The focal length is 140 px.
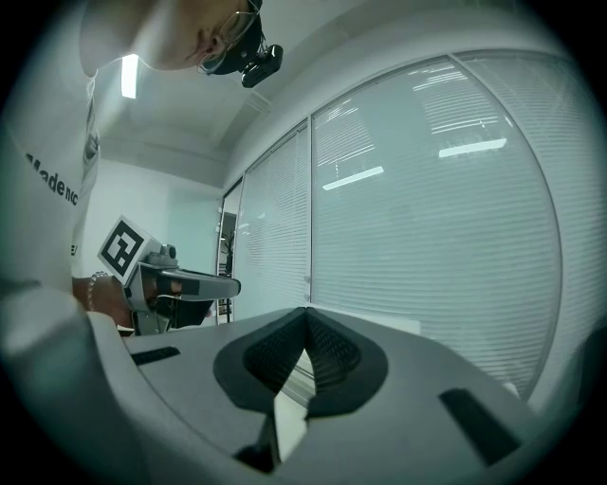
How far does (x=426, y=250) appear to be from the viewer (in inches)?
15.77

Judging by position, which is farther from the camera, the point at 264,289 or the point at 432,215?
the point at 264,289

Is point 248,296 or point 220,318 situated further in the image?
point 220,318

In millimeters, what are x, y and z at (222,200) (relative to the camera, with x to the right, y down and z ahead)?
(-1401, -698, 2205)

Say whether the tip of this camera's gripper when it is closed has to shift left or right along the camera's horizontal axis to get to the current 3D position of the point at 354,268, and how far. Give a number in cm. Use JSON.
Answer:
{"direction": "right", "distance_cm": 21.7}

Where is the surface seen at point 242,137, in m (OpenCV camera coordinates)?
(-1.057, -1.762, 2.016)

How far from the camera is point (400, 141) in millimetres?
475

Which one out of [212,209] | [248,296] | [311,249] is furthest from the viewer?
[212,209]

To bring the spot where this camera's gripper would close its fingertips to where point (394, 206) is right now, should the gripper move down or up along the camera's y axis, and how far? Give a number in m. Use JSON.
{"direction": "up", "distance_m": 0.185}

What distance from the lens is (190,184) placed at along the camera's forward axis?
1.84m

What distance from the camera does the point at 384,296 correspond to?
47.9 cm

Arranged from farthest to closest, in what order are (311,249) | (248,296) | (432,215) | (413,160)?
(248,296) > (311,249) > (413,160) > (432,215)

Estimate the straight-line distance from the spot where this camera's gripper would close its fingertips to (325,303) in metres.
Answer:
0.61

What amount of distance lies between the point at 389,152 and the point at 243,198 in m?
1.48

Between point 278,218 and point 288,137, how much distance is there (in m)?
0.76

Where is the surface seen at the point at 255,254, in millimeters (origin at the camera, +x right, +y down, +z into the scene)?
(-407, 111, 1155)

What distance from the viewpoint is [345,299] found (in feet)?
1.92

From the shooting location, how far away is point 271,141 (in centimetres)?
124.1

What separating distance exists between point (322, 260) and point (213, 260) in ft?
6.65

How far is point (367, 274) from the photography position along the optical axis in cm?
53.8

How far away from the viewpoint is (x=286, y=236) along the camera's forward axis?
2.990 ft

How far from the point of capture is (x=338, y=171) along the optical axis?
69.4 cm

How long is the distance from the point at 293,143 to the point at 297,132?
0.12 m

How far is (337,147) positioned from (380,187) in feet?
1.24

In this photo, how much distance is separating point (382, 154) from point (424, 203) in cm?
28.7

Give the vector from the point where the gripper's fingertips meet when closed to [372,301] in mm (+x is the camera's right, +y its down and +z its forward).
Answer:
(272, 185, 400)

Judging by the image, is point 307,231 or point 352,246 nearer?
point 352,246
